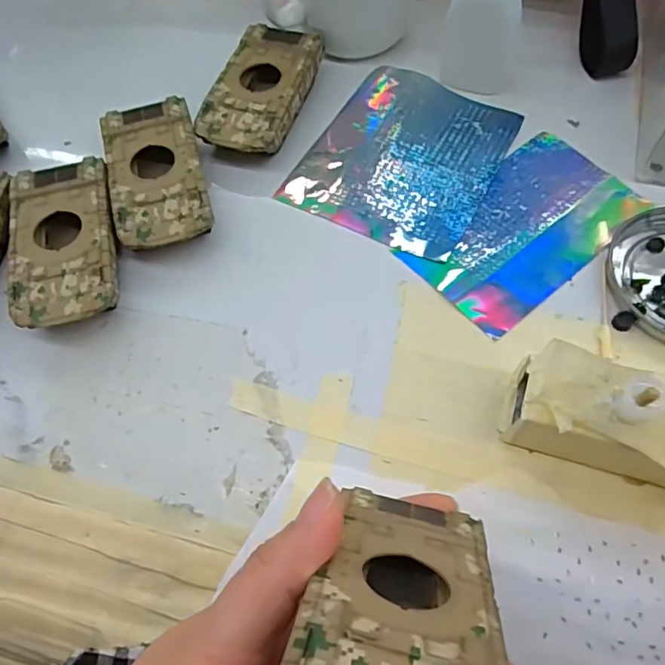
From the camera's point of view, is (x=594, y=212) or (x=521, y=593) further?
(x=594, y=212)

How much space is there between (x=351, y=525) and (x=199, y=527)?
87 mm

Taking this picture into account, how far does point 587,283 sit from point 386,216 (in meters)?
0.11

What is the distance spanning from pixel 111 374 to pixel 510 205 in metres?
0.23

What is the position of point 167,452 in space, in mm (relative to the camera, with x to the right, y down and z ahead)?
(-75, 54, 248)

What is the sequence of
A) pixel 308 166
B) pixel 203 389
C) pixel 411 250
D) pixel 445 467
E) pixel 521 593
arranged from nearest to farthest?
1. pixel 521 593
2. pixel 445 467
3. pixel 203 389
4. pixel 411 250
5. pixel 308 166

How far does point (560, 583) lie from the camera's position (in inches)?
8.42

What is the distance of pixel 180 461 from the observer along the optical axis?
246mm

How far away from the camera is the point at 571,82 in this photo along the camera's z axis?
0.34 meters

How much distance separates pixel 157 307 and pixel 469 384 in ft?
0.53

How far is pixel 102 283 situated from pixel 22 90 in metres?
0.34

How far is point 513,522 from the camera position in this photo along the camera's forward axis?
0.738 ft

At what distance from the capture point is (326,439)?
246 millimetres

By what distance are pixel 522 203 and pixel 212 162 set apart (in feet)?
0.59

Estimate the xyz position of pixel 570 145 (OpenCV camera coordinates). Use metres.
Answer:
(0.138, -0.109, 0.320)

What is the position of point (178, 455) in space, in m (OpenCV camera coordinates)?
(-0.069, 0.055, 0.247)

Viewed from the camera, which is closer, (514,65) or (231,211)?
(231,211)

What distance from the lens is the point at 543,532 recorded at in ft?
0.73

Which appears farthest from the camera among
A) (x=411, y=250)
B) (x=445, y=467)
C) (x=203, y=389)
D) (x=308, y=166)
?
(x=308, y=166)

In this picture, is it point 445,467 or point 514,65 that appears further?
point 514,65

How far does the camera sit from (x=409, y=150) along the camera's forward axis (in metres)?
0.32

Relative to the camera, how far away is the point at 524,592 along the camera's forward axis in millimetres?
213

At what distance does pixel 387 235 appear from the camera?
29.6 centimetres
